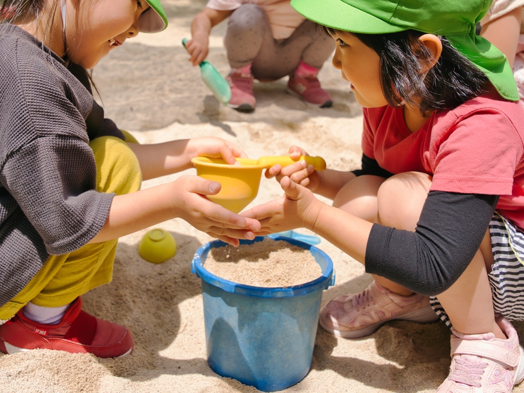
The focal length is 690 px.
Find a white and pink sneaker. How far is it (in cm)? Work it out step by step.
Position in the image: (372, 311)
Edge pixels: (320, 318), (429, 304)
Size in pixels = √((429 - 320)² + (318 - 304)²) = 110 px
Real size ≈ 15.6 cm
Distance from the camera = focal length × real size / size in pixels = 690 × 15.6 / 110 = 97.9 cm
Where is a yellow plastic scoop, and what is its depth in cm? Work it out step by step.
Position in the image: (242, 175)
Edge pixels: (198, 175), (324, 161)
Size in pixels = √((324 - 198)² + (175 - 161)²) = 127 px
Real size ≈ 15.3 cm
Distance from the camera = focal length × real size / size in pixels = 690 × 15.3 / 127 = 83.1 cm
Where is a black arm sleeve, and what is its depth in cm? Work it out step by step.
Position in the image: (431, 243)
Edge pixels: (371, 272), (496, 202)
Size in pixels = √((496 - 371)² + (272 - 202)²) = 143 px
Real size ≈ 16.0 cm
Distance from the camera = focal length × real size / size in pixels = 690 × 16.0 / 143 = 77.2 cm
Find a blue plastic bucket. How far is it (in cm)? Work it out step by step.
Position in the image: (260, 323)
Edge pixels: (251, 241), (270, 389)
Size in pixels = √((270 - 251)² + (389 - 241)²) = 149 px
Real size ≈ 18.6 cm
Distance from the camera = focal length × real size / size in pixels = 690 × 18.6 / 149 = 86.1 cm
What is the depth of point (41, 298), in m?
0.872
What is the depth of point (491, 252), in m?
0.833
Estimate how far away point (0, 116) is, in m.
0.771
